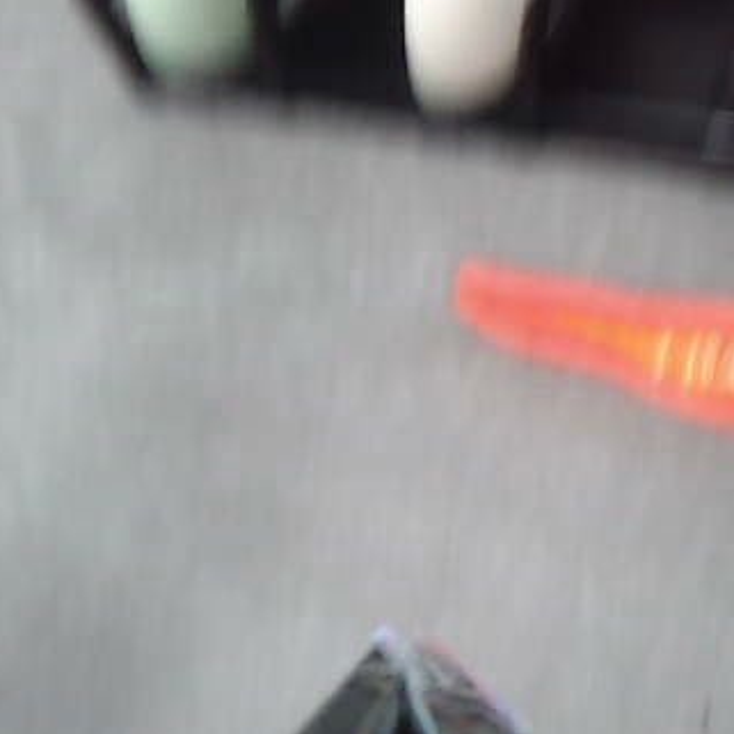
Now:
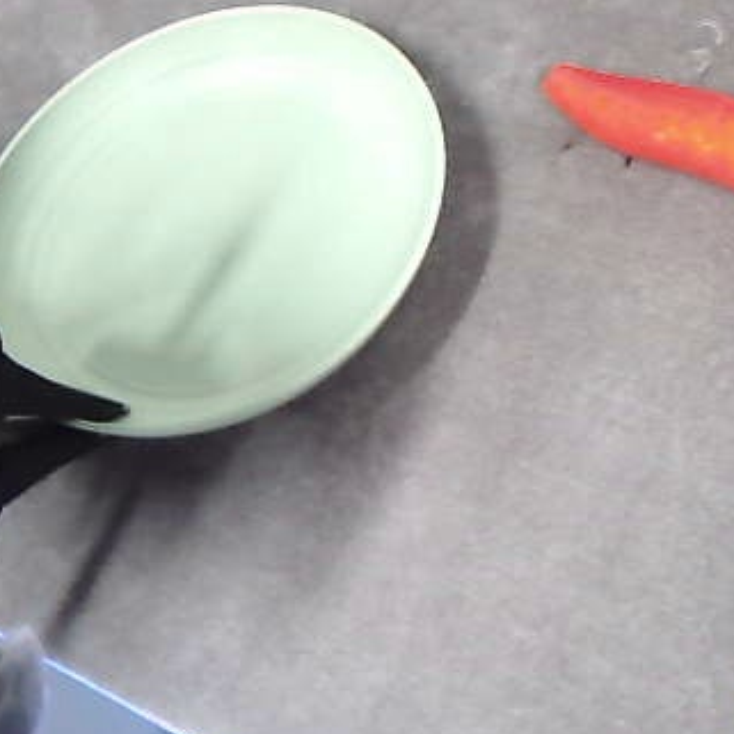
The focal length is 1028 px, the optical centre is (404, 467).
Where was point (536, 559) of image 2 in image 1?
hidden
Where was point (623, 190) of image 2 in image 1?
[527, 386]
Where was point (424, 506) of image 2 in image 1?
hidden
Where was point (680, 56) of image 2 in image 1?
[568, 274]
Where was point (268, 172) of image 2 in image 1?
[206, 378]
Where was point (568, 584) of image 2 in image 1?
out of view
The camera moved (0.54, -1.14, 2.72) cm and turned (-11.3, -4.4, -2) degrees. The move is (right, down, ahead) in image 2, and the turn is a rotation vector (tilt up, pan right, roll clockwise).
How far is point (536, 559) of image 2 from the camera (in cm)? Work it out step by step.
Same point in image 1: hidden, so can't triangulate
Depth by eye ≈ 34.3 cm
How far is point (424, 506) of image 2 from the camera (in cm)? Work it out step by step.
Same point in image 1: hidden, so can't triangulate
Depth by eye ≈ 36.1 cm
